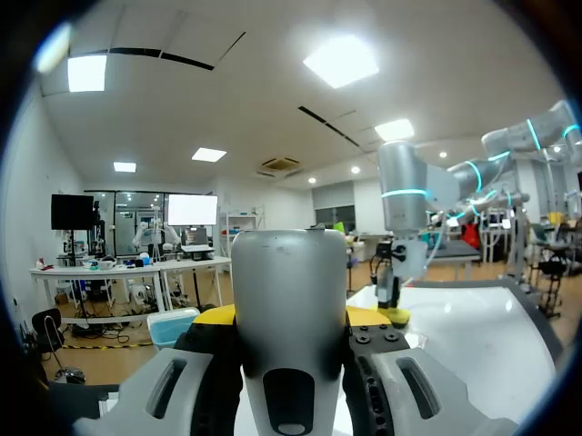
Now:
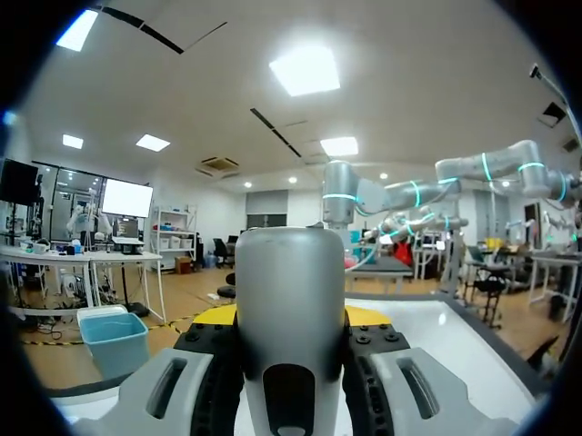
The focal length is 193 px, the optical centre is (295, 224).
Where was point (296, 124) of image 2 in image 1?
[346, 115]
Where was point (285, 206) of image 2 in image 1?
[351, 197]
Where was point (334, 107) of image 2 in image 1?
[379, 91]
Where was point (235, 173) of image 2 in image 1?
[298, 170]
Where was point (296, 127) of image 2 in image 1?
[347, 118]
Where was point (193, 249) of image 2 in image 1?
hidden
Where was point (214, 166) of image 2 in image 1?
[274, 167]
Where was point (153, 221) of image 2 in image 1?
[221, 226]
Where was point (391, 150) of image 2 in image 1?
[445, 126]
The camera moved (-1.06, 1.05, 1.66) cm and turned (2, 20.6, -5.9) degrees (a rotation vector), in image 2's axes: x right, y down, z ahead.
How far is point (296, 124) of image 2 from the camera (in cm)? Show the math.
Match in image 1: (346, 115)
Lens distortion: too large to triangulate
Estimated depth ~ 260.4 cm
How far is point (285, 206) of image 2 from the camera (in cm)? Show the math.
Match in image 1: (351, 197)
Lens distortion: small
Corrected for the turn = (351, 197) rotated by (-2, -20.6, 5.9) degrees = (282, 207)
Disparity in x = 282 - 285 = -3 px, too small to triangulate
Estimated depth ~ 577.4 cm
